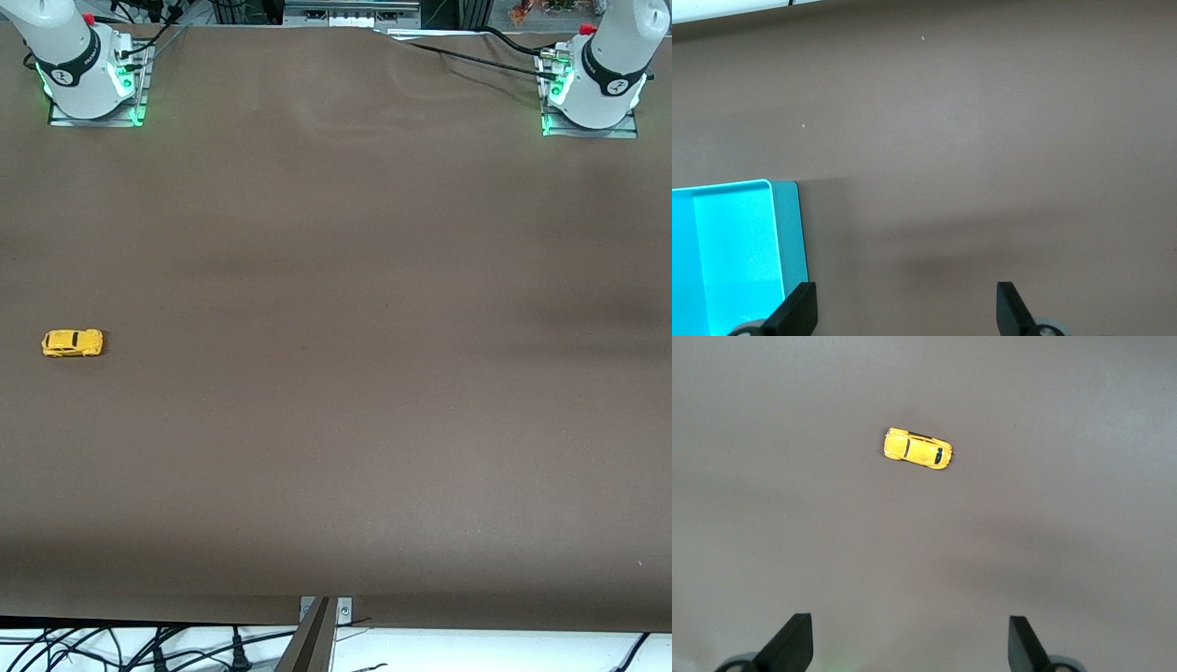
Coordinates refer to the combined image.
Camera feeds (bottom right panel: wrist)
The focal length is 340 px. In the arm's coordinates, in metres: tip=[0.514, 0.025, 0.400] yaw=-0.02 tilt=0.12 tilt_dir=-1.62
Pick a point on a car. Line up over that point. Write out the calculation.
Car: at (917, 448)
Where the gripper would land: (927, 481)
Gap right in the image ≈ -0.014 m
Gap up in the image ≈ 0.056 m
Image right, in the arm's axes = (cos(yaw), sin(yaw)) = (cos(-0.02), sin(-0.02)) = (1.000, -0.020)
Image up, in the arm's axes = (-sin(yaw), cos(yaw)) = (0.020, 1.000)
Move = gap right × image right + gap up × image up = -0.014 × (1.000, -0.020) + 0.056 × (0.020, 1.000) = (-0.013, 0.056) m
Target = tip + move = (0.514, 0.025) + (-0.013, 0.056) = (0.501, 0.081) m
Distance to move = √((-0.013)² + 0.056²) = 0.057 m
Lined up to begin with (within 0.02 m)? 0.057 ≥ 0.02, so no
